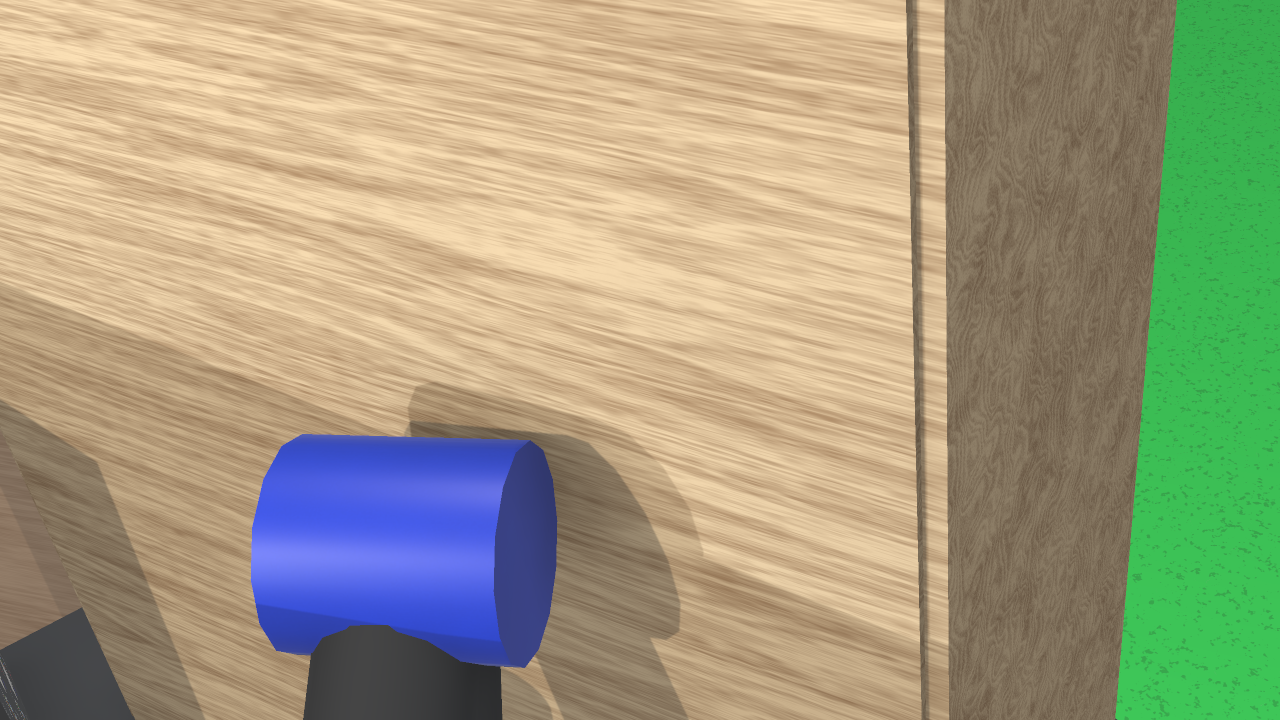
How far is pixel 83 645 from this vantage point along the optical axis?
3.123 ft

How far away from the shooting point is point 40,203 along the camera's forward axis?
2.075 feet

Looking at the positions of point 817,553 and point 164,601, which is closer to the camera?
point 817,553

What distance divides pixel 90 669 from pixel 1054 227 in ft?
2.170

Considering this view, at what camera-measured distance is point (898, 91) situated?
39.2cm

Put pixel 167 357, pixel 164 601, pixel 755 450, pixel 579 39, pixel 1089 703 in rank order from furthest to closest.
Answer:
pixel 164 601 → pixel 1089 703 → pixel 167 357 → pixel 755 450 → pixel 579 39

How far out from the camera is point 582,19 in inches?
17.00

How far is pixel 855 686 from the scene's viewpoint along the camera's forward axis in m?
0.536

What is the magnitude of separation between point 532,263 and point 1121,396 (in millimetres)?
260

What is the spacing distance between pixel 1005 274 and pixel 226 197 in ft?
0.884

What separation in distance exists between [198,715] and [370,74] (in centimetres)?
47.1

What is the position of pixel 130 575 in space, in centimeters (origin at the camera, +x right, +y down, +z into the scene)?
(-24.7, 10.5, 78.8)

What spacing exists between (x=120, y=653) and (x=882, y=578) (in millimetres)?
503

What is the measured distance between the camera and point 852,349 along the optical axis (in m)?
0.449

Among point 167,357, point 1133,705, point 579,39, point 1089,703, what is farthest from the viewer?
point 1133,705

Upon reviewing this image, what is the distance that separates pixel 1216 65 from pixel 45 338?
251.8 centimetres

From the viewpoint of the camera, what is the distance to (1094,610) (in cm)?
68.2

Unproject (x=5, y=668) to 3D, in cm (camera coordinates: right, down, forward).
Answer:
(-35.4, 17.2, 90.7)

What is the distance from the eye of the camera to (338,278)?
557 mm

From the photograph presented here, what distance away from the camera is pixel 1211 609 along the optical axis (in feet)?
6.024

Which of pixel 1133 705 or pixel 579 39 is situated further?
pixel 1133 705

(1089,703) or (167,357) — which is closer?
(167,357)

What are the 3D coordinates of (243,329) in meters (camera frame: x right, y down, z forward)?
(-0.148, -0.011, 0.608)
